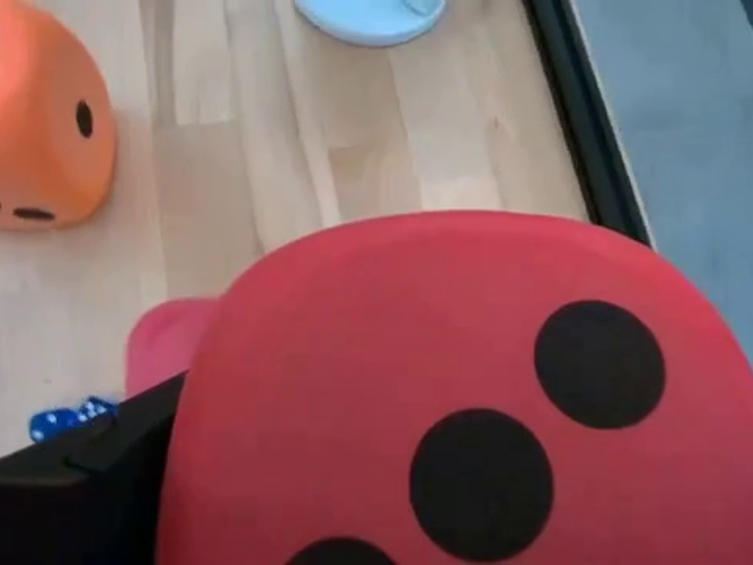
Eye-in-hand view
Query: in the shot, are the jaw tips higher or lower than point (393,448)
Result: higher
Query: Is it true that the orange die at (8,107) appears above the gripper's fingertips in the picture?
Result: yes
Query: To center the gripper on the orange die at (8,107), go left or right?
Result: left
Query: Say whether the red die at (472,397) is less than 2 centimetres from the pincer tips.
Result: no
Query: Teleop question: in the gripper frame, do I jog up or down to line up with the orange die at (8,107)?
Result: up
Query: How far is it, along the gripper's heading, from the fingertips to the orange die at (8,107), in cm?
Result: roughly 10.5 centimetres
